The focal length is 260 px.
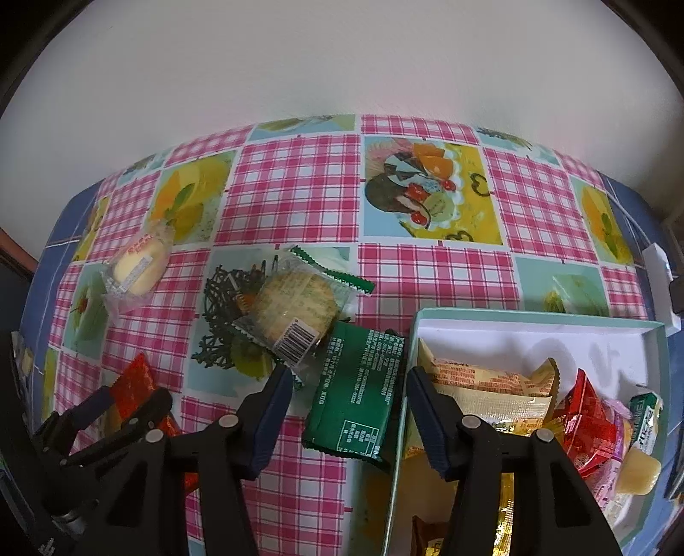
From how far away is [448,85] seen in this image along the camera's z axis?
0.634 feet

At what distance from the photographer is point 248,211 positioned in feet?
0.695

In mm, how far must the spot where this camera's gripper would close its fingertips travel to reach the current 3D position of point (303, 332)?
39

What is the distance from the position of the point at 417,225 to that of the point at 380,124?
0.431 feet

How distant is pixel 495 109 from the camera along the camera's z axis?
205mm

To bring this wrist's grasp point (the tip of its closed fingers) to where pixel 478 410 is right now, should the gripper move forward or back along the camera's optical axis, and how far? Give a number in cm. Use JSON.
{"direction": "back", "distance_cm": 2.2}

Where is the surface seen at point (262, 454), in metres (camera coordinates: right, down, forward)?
(-0.025, 0.046, 0.066)

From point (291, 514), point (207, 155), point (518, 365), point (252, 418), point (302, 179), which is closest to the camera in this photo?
point (252, 418)

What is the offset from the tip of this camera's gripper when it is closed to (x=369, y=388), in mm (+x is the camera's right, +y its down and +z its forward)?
(11, 10, 3)

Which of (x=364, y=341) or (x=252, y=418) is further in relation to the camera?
(x=364, y=341)

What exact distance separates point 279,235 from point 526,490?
21.3 centimetres

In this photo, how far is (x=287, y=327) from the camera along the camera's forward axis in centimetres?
15.3

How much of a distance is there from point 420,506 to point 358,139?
303mm

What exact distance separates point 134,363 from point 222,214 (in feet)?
0.515

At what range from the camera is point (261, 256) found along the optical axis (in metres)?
0.196

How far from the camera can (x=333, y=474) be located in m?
0.138

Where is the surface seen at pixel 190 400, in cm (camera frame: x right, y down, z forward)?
(-11.4, 7.4, 15.8)

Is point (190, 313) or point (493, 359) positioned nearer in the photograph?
point (493, 359)

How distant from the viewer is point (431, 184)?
0.206 m

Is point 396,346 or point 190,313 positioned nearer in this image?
point 396,346

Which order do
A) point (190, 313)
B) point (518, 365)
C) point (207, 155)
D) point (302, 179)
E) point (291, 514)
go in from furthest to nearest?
point (207, 155)
point (302, 179)
point (190, 313)
point (518, 365)
point (291, 514)

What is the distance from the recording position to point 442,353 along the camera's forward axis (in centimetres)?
15.8

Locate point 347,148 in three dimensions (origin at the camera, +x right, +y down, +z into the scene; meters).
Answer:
(0.001, -0.145, 0.221)

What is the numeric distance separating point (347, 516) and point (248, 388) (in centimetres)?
10.9

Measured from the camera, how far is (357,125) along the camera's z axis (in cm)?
23.0

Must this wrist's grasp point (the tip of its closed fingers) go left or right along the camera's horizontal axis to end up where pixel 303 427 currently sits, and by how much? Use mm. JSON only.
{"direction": "left", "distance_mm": 28}

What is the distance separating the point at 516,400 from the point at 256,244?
0.208 metres
